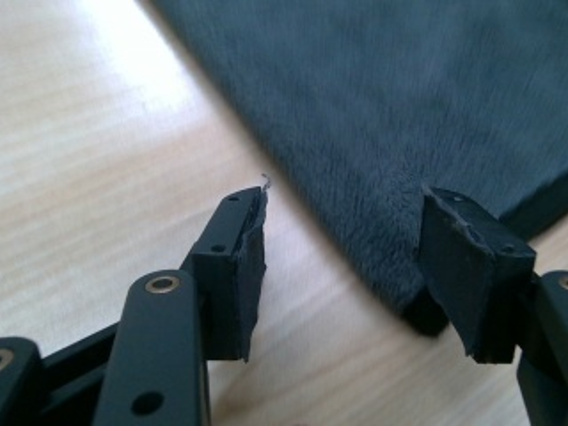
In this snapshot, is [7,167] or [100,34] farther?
[100,34]

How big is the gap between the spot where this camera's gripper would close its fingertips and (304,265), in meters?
0.01

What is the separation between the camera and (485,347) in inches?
2.79

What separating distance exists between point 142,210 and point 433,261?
0.09 meters

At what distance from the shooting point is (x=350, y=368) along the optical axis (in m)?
0.10

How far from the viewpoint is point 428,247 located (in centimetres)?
9.1

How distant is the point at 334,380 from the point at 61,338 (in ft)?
0.23

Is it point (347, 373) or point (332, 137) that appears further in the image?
point (332, 137)

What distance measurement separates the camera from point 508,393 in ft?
0.32

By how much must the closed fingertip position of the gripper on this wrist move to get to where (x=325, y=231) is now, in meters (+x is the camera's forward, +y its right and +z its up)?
(0.007, -0.003, 0.002)

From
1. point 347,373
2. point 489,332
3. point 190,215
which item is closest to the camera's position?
point 489,332

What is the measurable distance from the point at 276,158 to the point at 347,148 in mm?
25

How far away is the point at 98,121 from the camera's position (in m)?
0.14

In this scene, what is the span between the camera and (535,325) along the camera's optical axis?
0.06 meters

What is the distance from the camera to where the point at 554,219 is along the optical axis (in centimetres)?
12.6

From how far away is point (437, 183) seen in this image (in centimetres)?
11.6

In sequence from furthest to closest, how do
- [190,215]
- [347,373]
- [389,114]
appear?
1. [389,114]
2. [190,215]
3. [347,373]

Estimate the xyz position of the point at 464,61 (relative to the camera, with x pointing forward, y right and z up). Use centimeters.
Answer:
(15.9, 7.7, 6.4)

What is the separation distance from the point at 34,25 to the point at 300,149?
121 millimetres

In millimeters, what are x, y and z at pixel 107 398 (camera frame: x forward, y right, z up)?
(47, -21, -22)

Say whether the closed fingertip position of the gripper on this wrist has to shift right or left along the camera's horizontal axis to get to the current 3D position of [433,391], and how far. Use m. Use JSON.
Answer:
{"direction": "right", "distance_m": 0.023}

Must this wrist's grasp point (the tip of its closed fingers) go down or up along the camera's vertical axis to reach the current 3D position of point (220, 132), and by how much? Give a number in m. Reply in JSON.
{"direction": "up", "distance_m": 0.036}

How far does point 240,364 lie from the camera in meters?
0.10

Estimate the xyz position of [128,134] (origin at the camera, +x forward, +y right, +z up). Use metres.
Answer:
(0.134, -0.053, 0.027)

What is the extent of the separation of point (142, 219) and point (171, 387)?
78mm

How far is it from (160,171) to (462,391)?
0.359 ft

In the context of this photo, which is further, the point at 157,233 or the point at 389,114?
the point at 389,114
